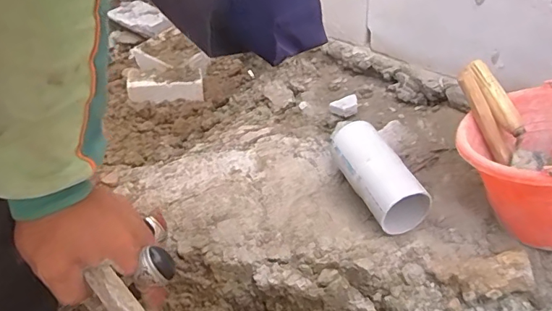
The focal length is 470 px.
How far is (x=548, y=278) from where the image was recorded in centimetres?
62.6

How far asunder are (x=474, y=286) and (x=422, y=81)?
1.686 ft

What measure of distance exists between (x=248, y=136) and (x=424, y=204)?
1.283 ft

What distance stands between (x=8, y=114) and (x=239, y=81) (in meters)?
1.093

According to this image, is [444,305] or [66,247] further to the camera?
[444,305]

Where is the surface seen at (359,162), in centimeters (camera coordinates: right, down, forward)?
(13.8, 1.1, 76.7)

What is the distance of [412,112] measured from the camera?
100.4 centimetres

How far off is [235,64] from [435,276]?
0.964 m

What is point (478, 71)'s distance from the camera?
0.703 meters

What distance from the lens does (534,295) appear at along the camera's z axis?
23.97 inches

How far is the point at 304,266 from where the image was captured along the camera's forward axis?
0.727 meters

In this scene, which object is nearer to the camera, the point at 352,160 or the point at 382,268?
the point at 382,268

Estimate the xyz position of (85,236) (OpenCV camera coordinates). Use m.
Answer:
(-0.151, 0.064, 0.381)

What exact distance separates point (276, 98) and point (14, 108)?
0.783 meters

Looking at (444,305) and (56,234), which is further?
(444,305)

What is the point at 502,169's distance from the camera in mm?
582

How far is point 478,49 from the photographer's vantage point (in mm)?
883

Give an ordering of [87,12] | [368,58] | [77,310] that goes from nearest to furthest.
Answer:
[87,12]
[77,310]
[368,58]

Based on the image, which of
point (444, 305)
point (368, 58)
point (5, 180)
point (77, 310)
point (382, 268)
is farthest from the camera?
point (368, 58)

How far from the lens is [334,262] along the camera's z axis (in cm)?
70.7

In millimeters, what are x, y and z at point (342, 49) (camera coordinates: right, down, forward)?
(160, -251, 1109)

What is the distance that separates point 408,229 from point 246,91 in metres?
0.778

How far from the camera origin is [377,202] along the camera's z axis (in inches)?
28.26
